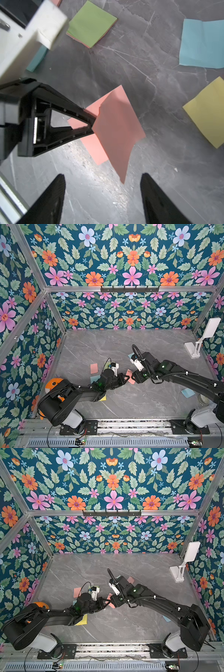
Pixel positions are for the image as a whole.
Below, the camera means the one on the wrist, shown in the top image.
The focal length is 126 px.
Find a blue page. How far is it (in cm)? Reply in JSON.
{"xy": [207, 41], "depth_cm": 20.5}
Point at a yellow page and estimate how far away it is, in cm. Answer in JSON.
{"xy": [217, 112], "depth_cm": 19.3}
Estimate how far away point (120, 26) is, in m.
0.24
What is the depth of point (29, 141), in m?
0.12
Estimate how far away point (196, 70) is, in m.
0.21
